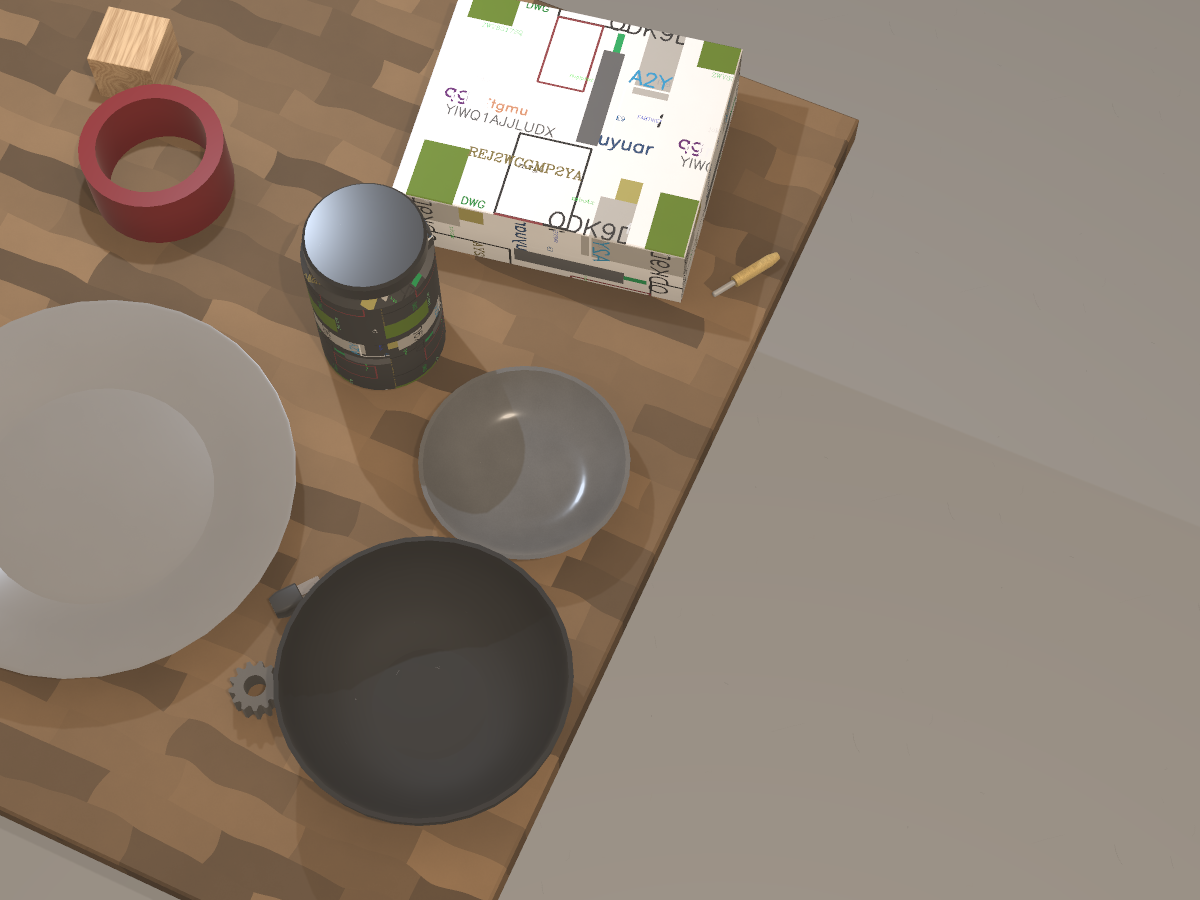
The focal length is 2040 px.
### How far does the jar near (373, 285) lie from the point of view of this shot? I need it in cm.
About 125 cm.

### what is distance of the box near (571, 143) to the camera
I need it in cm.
About 138 cm.

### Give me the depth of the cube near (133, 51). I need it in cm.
About 143 cm.

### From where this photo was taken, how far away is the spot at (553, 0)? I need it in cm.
About 251 cm.

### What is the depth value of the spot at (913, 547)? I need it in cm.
About 221 cm.

